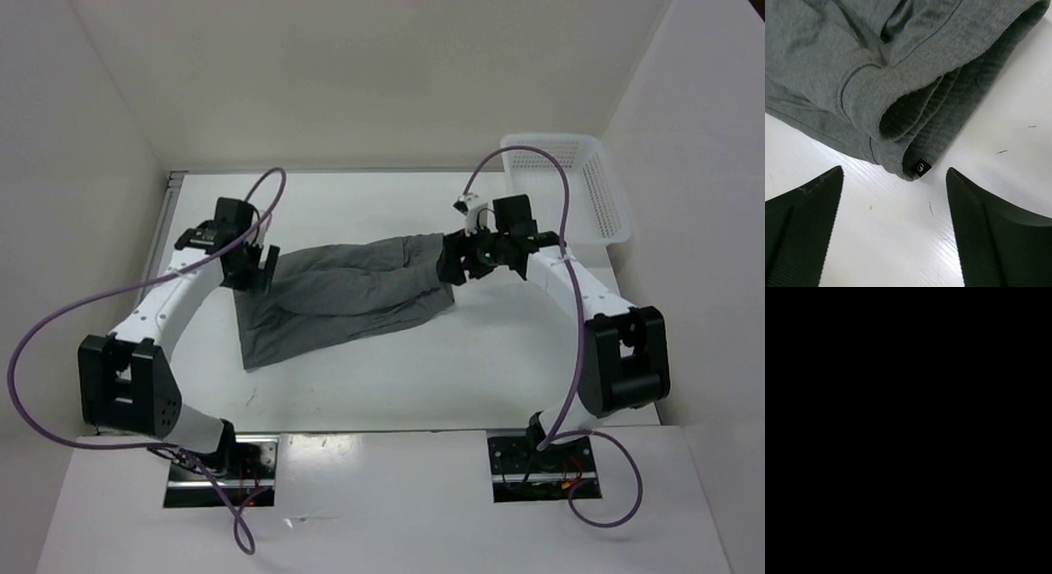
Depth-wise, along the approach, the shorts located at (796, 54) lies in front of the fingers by 14.6 centimeters.
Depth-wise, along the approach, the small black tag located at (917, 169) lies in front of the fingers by 5.3 centimeters.
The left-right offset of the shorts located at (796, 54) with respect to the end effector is 10.8 centimeters to the left.
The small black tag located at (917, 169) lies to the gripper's right.
